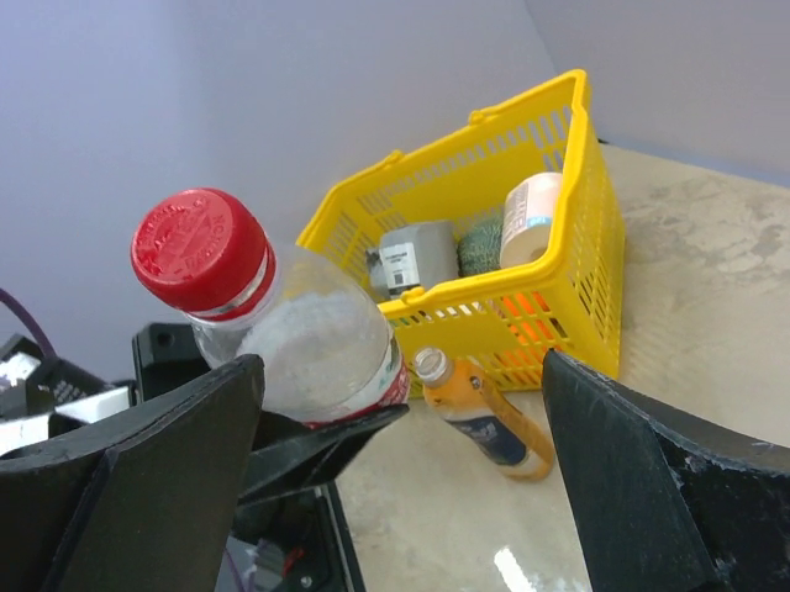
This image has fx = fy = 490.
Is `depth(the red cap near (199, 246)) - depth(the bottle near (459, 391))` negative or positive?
Negative
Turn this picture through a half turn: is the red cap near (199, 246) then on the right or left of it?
Right
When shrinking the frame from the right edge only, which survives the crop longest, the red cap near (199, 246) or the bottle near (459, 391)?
The red cap
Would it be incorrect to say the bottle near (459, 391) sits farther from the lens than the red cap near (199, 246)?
No
